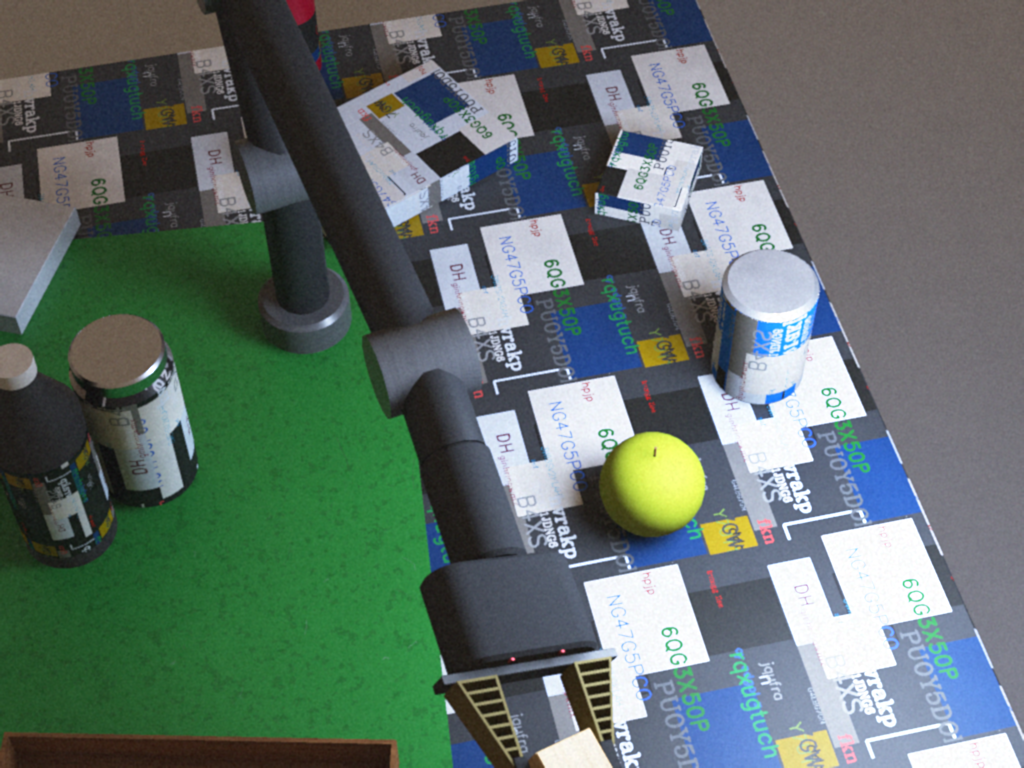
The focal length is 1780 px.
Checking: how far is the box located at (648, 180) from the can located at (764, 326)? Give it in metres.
about 0.25 metres

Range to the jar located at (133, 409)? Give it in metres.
about 1.26 metres

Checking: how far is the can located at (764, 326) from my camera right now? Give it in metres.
about 1.34 metres

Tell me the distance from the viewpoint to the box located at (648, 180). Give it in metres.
about 1.54 metres

